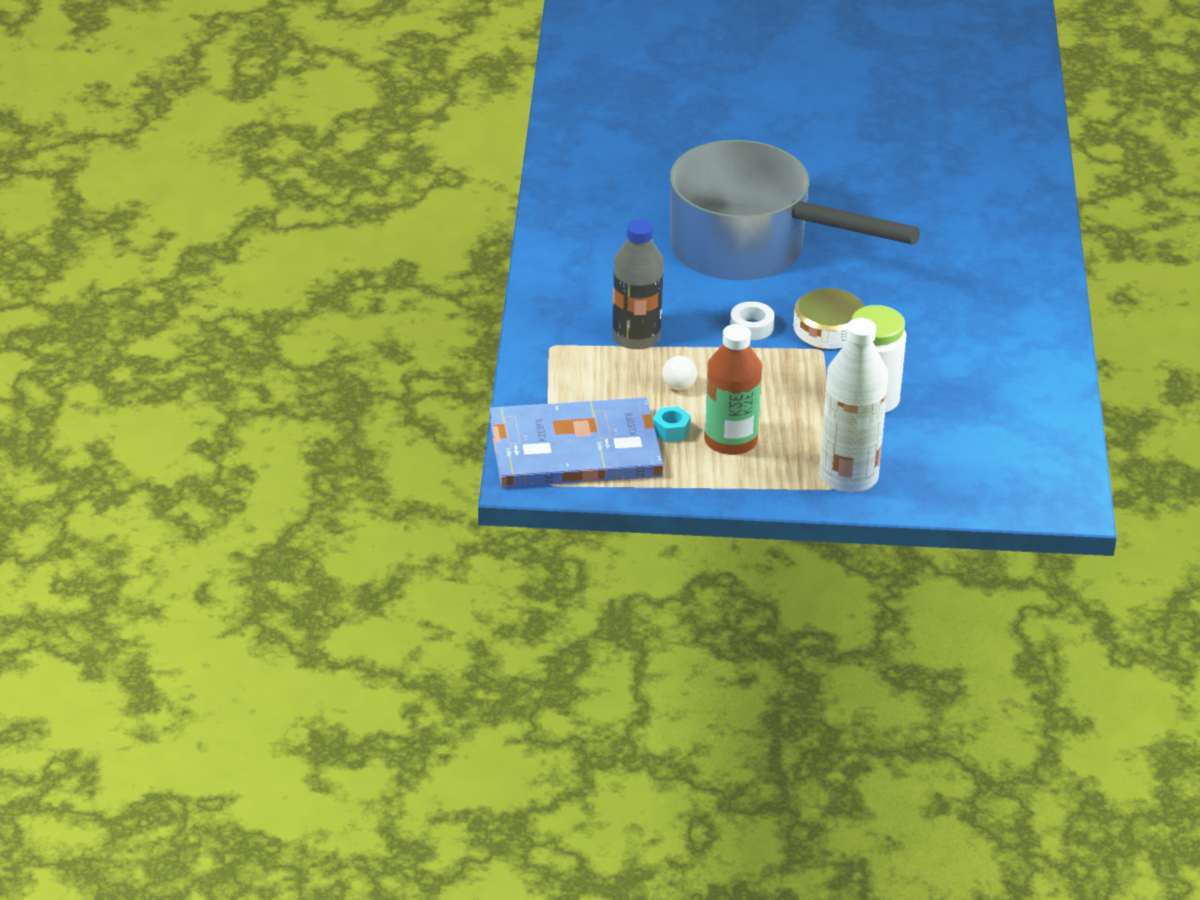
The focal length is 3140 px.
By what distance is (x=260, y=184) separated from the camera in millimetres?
5281

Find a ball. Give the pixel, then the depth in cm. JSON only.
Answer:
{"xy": [679, 373], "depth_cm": 363.2}

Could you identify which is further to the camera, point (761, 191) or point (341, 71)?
point (341, 71)

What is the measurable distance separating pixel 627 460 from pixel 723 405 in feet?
0.408

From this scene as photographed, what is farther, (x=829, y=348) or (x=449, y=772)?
(x=449, y=772)

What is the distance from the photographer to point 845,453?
348.5 cm

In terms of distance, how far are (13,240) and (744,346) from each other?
2.004 metres

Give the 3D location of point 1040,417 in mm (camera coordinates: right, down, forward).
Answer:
(510, -38, 3632)

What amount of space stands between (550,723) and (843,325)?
2.769ft

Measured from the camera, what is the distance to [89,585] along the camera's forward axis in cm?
447.4

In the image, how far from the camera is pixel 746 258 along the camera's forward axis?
3813 mm

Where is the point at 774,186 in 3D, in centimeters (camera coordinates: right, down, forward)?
(21.8, -32.9, 392.4)

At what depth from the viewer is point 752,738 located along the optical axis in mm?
4254

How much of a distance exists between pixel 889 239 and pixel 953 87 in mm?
531

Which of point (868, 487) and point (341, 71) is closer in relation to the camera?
point (868, 487)

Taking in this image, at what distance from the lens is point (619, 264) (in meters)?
3.660

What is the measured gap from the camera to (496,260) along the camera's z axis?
5121 mm

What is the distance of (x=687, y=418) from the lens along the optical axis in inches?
141.12
